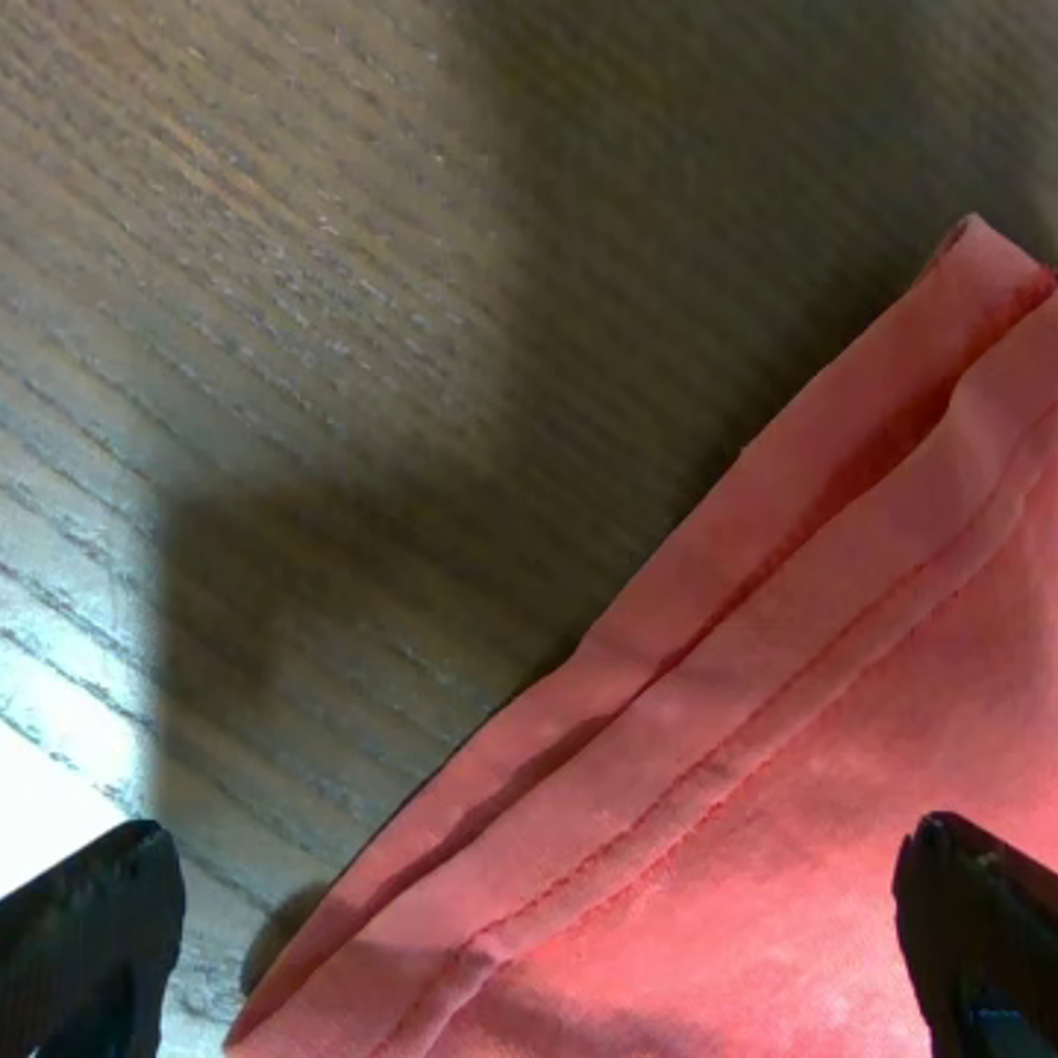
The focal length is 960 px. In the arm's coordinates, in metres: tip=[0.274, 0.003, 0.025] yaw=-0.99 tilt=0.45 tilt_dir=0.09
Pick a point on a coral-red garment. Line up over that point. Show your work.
Coral-red garment: pixel (983, 612)
Where the gripper would land: (474, 755)
Error right in the picture ≈ 0.077 m
Error up in the picture ≈ 0.019 m
Picture right, in the arm's axes = (cos(yaw), sin(yaw)) = (cos(-0.99), sin(-0.99)) = (0.549, -0.836)
Picture up, in the arm's axes = (-sin(yaw), cos(yaw)) = (0.836, 0.549)
Move = error right × picture right + error up × picture up = 0.077 × (0.549, -0.836) + 0.019 × (0.836, 0.549) = (0.058, -0.054) m
Target = tip + move = (0.274, 0.003) + (0.058, -0.054) = (0.332, -0.051) m
Distance to move = √(0.058² + (-0.054)²) = 0.079 m
Lined up already (within 0.02 m)? 0.079 ≥ 0.02, so no
